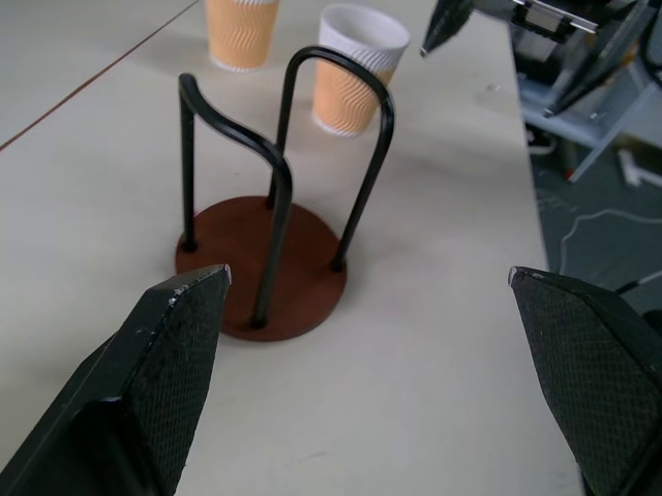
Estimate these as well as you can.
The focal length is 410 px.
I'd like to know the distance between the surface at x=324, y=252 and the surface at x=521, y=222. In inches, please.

Approx. 7.2 inches.

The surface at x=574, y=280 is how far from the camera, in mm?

Approx. 84 millimetres.

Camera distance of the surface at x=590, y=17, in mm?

Approx. 208 millimetres.

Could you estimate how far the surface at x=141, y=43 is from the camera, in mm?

Approx. 360 millimetres.

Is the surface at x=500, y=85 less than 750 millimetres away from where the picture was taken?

Yes.

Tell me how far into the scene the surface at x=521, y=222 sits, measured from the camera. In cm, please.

Approx. 33.7 centimetres.

